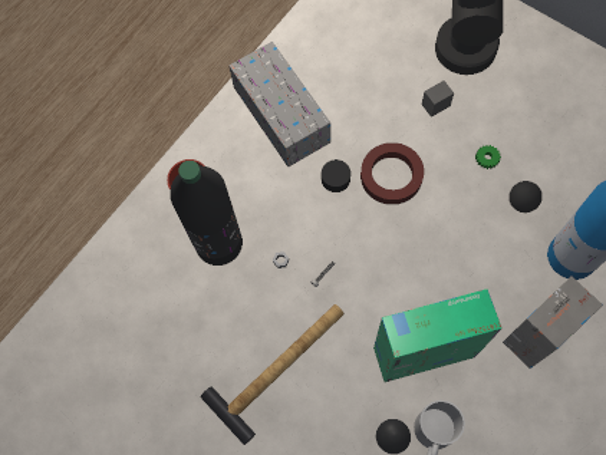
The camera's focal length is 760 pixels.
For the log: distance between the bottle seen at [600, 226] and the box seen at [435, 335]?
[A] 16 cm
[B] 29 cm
B
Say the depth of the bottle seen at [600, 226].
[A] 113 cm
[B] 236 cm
A
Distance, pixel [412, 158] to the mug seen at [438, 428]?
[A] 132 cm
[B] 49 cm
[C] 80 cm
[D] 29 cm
B
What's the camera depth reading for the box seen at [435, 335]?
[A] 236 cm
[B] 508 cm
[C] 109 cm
C
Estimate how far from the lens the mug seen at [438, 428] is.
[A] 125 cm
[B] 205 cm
A
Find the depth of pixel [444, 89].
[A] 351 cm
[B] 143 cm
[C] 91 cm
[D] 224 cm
B
